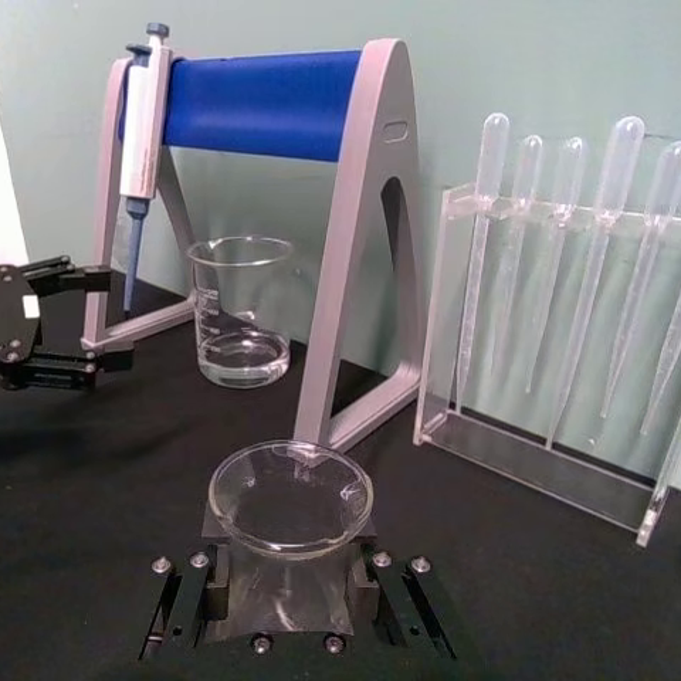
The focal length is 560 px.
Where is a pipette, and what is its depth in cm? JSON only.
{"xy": [493, 156], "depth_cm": 33.1}
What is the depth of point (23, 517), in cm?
35.4
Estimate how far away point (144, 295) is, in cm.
71.5
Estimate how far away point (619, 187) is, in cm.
29.2
